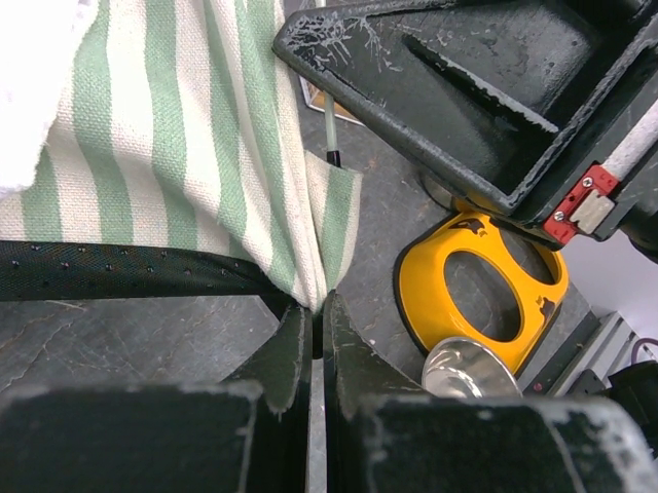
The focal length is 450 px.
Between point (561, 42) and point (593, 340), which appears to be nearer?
point (561, 42)

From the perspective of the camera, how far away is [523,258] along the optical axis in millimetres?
705

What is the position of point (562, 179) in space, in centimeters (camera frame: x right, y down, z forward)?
(5.6, -1.6, 10.6)

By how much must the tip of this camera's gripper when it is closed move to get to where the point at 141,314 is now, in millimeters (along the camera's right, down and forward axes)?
(-154, 38, 219)

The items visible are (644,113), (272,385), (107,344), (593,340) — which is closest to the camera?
(272,385)

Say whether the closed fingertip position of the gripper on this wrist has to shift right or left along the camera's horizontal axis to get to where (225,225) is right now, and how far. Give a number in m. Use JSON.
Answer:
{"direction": "left", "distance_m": 0.026}

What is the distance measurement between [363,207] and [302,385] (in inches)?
20.55

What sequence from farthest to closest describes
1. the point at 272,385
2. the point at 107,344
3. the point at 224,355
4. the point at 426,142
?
the point at 224,355
the point at 107,344
the point at 426,142
the point at 272,385

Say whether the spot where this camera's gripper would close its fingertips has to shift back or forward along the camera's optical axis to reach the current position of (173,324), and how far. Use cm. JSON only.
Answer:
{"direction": "forward", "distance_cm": 22.9}

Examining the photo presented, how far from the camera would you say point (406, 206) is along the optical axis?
2.108 ft

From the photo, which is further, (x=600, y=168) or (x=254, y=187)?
(x=254, y=187)

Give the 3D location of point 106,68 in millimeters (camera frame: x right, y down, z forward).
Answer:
(-58, -46, 114)

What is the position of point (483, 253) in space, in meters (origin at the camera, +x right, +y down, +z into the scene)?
(0.206, 0.009, 0.595)

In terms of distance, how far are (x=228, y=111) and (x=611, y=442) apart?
0.122 metres

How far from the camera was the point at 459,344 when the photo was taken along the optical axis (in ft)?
1.580

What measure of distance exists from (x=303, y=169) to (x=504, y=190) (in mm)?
56

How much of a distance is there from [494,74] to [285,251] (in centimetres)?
7.5

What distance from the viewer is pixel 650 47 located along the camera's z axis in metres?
0.106

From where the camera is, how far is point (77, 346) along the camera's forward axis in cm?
33.2

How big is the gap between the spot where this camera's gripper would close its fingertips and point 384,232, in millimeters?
445

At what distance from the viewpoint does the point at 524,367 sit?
57.4 centimetres

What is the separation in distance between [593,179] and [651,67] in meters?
0.028

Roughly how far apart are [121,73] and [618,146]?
125 mm

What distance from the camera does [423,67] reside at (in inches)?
4.79

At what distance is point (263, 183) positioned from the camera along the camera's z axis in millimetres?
128

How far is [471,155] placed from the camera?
12.4 centimetres

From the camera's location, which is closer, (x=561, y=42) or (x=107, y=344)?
(x=561, y=42)
